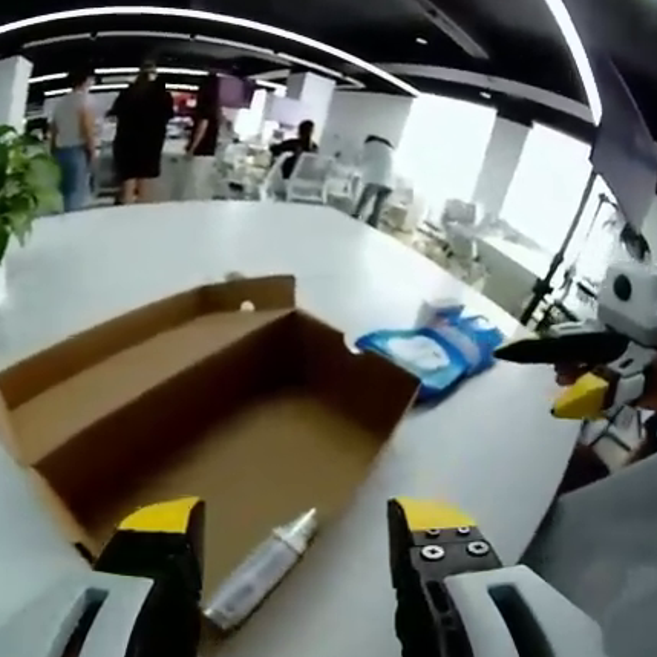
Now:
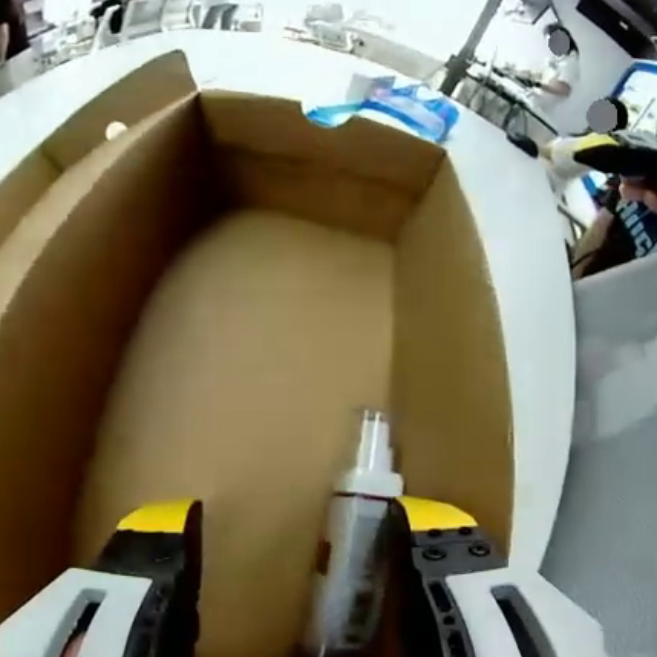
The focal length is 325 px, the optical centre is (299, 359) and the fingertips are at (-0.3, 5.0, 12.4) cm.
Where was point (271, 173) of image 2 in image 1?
[321, 371]
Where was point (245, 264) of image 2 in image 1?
[285, 418]
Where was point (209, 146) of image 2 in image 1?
[293, 341]
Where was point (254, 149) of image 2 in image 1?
[317, 352]
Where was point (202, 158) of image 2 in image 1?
[287, 347]
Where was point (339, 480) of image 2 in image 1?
[278, 534]
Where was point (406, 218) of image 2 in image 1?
[389, 425]
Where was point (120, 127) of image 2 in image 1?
[249, 307]
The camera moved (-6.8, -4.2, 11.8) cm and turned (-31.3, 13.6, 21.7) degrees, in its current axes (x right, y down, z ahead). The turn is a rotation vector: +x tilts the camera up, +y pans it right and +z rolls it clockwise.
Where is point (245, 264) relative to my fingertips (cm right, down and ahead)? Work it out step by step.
Same point in image 1: (285, 418)
Lens distortion: small
Without the rotation = (285, 418) rotated by (31.3, -13.6, -21.7) degrees = (192, 254)
Disparity in x = 192 - 245 = -53 px
Pixels from centre = 192 - 299 = -107 px
Depth = (focal length * move right - pixels from centre * move ahead) / disparity = (325 * (-6.8) - (-107) * 11.8) / (-53) = (-2210 - (-1262.6)) / (-53) = -947.4 / (-53) = 17.9 cm
Right of the camera: about -3.1 cm
Down from the camera: about -5.5 cm
Offset = (right, down, depth) - fingertips = (-3.1, -5.5, 17.9) - (-0.3, 5.0, 12.4) = (-2.8, -10.5, 5.5) cm
If I closed now, would that point be between the fingertips? no
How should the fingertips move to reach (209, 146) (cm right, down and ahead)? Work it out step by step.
Same point in image 1: (293, 341)
Lens distortion: too large to triangulate
Depth: about 16.6 cm
Right of the camera: about -5.7 cm
Down from the camera: about -13.4 cm
Offset = (right, down, depth) - fingertips = (-5.7, -13.4, 16.6) - (-0.3, 5.0, 12.4) = (-5.4, -18.4, 4.2) cm
If I closed now, would that point be between the fingertips? no
